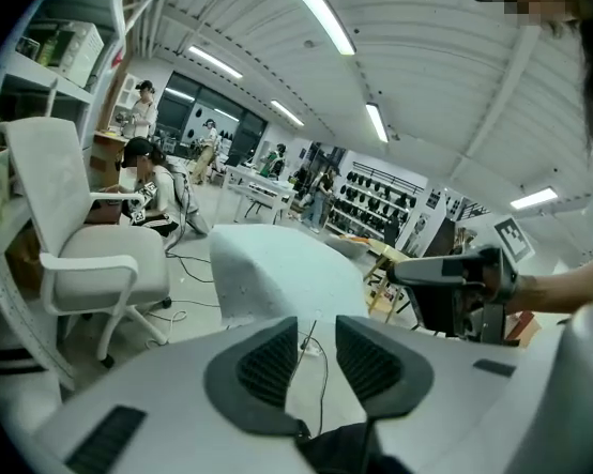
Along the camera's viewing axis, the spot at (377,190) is 375.0 cm out.
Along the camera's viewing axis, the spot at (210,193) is 327.1 cm out.
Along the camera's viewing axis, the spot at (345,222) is 439.2 cm out.
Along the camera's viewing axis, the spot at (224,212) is 258.4 cm out.
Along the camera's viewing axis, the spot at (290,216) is 417.4 cm out.
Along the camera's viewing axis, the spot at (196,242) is 151.8 cm out.
